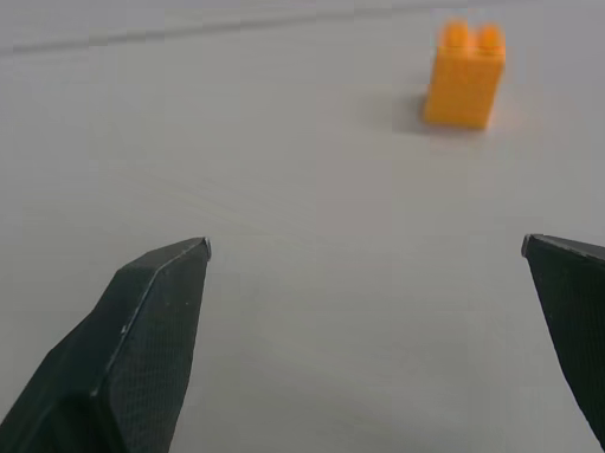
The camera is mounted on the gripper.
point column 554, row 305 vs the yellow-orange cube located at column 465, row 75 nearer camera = Point column 554, row 305.
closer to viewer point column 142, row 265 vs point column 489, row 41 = Point column 142, row 265.
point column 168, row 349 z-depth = 7.6 cm.
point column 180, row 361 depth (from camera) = 8.2 cm.
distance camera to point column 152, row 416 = 6.9 cm.
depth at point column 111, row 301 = 6.9 cm.
